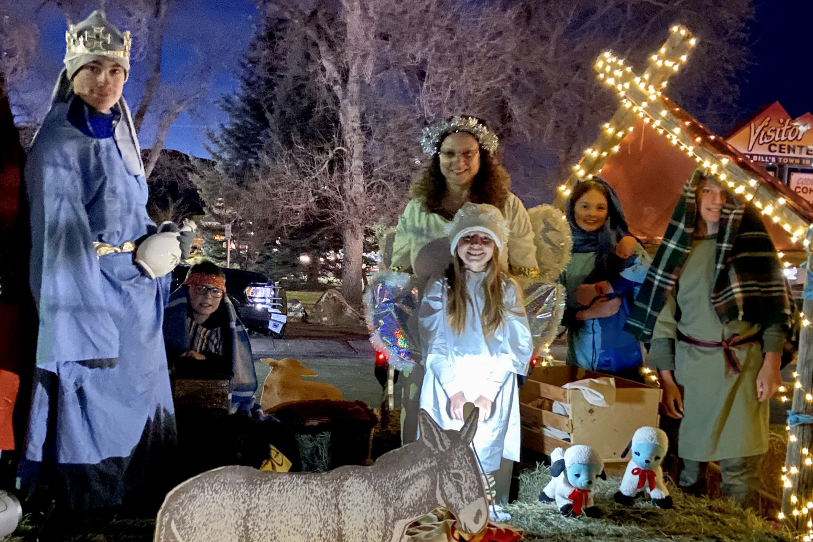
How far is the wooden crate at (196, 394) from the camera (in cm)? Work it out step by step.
Endpoints: (172, 393), (229, 394)
Physical size ≈ 33.1 cm
Size in pixels = √((229 − 172)² + (394 − 393)²) = 57 px
Focal length ≈ 790 px
Distance = focal length × physical size ÷ size in pixels = 790 × 33.1 ÷ 57 = 458.8 cm
